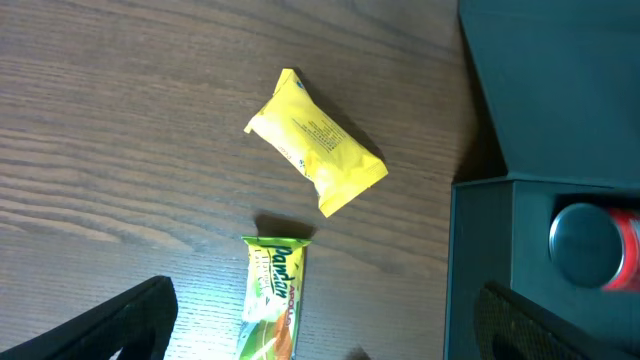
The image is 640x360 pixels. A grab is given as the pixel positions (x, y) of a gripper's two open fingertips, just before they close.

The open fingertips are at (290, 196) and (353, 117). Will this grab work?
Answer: Yes

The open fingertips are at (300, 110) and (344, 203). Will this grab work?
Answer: No

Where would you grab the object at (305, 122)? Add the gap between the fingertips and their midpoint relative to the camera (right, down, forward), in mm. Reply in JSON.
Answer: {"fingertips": [[278, 170], [337, 116]], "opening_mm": 69, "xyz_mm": [-12, -32, 277]}

